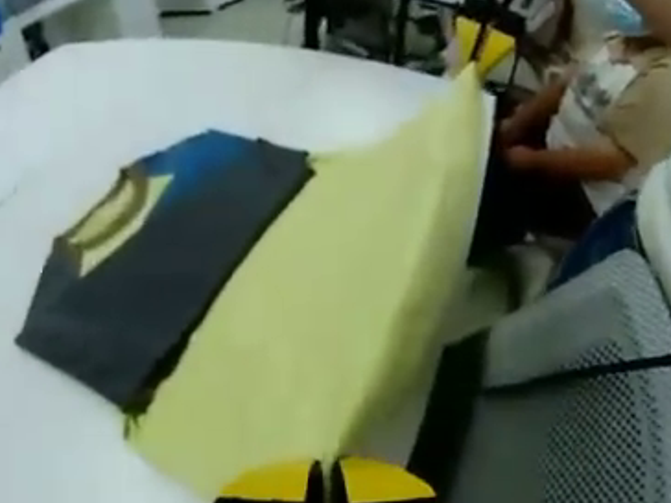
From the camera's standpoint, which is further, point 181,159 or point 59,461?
point 181,159

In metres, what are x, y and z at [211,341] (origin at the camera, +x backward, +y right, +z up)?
(-0.272, -0.092, -0.065)

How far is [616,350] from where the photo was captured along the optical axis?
16.3 centimetres

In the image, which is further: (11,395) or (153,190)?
(153,190)

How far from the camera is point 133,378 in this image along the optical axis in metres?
0.25

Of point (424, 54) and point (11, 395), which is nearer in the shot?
point (11, 395)

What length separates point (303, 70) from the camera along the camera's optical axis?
610 mm

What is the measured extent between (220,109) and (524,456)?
0.53 metres

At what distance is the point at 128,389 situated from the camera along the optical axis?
24.8 cm

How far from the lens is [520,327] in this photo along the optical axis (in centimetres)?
24.9

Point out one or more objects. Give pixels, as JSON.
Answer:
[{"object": "mesh office chair", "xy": [585, 413]}, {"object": "yellow sheet", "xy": [336, 303]}]

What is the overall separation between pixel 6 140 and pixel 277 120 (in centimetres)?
51.0

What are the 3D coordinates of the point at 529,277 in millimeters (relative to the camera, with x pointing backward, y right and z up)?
(-1257, 686, -77)

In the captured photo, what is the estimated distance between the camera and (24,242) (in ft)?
1.12

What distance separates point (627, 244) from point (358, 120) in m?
0.38

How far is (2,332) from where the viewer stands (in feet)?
0.88

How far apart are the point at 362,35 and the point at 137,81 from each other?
1.69 metres

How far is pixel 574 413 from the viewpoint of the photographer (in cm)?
16.7
